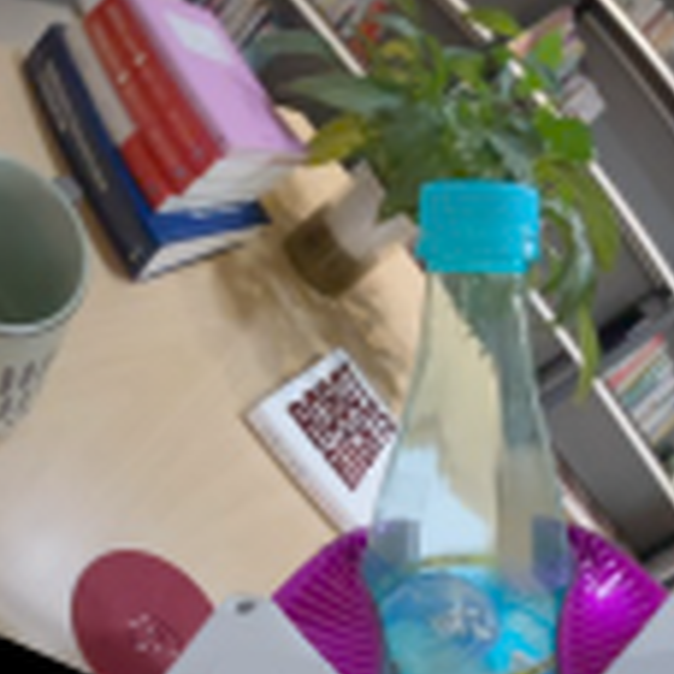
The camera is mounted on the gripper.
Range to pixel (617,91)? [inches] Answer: 61.9 in
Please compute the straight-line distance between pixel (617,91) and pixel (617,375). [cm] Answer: 109.1 cm
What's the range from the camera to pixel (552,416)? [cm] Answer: 201.5 cm
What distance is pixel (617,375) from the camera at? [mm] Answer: 1678 mm
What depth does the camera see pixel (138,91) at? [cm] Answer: 33.0 cm
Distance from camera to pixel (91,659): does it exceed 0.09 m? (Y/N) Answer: Y
